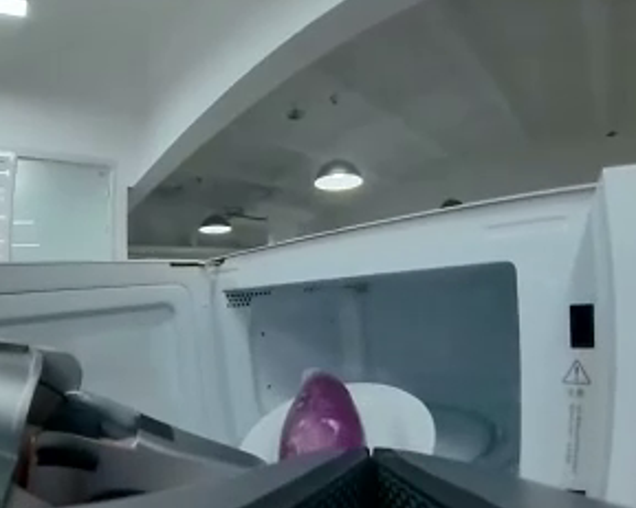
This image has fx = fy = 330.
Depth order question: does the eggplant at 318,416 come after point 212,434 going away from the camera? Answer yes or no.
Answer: No
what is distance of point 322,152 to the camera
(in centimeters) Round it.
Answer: 447 cm
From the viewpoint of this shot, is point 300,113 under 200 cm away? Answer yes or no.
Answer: No
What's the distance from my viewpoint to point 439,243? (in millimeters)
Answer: 184 mm
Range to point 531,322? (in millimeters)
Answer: 146 mm
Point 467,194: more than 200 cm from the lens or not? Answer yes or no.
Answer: Yes
